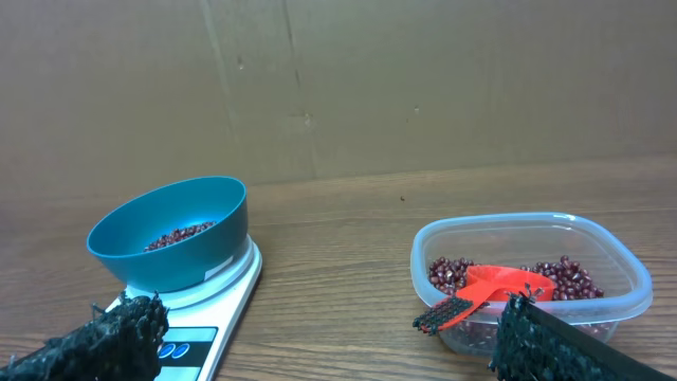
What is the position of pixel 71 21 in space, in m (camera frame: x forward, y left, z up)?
(0.612, 0.476, 0.301)

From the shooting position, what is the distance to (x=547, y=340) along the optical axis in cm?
7.5

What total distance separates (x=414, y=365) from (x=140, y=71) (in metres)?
0.659

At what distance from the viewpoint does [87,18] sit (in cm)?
60.6

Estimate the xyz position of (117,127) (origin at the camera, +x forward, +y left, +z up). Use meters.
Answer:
(0.687, 0.440, 0.123)

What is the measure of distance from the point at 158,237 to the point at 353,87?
37.3cm

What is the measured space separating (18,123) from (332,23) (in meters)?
0.707

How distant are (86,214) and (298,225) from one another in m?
0.486

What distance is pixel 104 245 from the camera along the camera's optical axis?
1.198 ft

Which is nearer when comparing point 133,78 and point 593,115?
point 593,115

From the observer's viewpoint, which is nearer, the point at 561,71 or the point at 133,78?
the point at 561,71

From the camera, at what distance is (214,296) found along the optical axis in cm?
35.3

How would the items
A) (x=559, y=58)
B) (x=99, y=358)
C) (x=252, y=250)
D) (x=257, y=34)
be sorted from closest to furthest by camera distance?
(x=99, y=358) < (x=252, y=250) < (x=559, y=58) < (x=257, y=34)

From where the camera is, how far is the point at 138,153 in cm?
70.6

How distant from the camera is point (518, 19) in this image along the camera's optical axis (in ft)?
1.614

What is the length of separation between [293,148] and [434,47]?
29.4cm

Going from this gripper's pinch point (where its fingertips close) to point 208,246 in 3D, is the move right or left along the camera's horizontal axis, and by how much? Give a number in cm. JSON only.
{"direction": "left", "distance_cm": 12.3}

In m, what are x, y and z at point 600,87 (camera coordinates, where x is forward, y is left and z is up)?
(0.509, -0.396, 0.152)

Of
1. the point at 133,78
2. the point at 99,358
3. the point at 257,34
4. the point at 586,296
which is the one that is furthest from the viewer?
the point at 133,78

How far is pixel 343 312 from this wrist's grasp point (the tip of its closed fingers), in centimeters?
26.2

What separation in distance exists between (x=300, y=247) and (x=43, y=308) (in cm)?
32.8

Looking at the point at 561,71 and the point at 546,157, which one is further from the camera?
the point at 546,157

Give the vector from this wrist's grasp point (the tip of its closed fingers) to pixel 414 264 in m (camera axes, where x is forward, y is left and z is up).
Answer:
(0.185, -0.064, -0.027)

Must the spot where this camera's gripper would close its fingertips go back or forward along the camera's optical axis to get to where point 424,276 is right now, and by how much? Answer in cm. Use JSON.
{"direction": "forward", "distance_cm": 16.9}

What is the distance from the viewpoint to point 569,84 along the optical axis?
20.27 inches

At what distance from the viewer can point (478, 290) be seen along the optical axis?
239mm

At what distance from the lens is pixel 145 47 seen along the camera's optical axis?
60.8 cm
